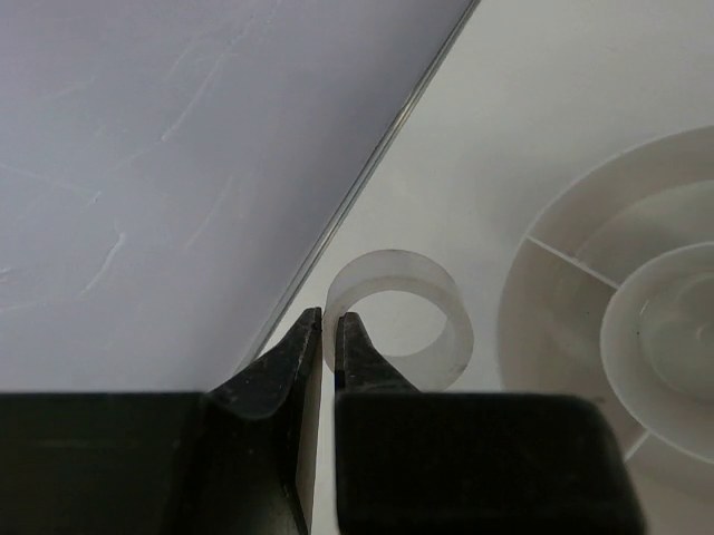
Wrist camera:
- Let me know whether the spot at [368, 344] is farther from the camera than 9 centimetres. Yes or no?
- Yes.
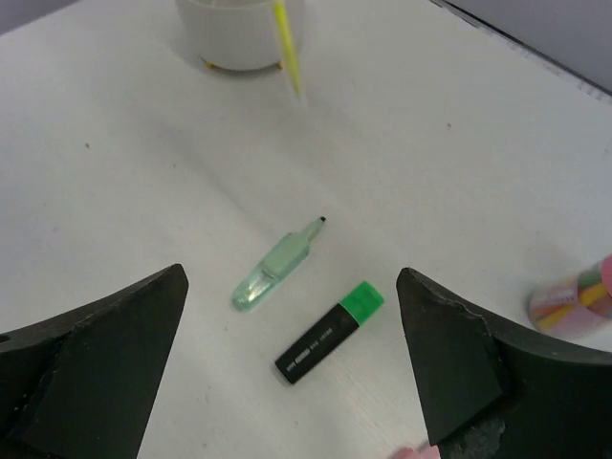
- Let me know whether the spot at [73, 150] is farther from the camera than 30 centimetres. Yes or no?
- Yes.
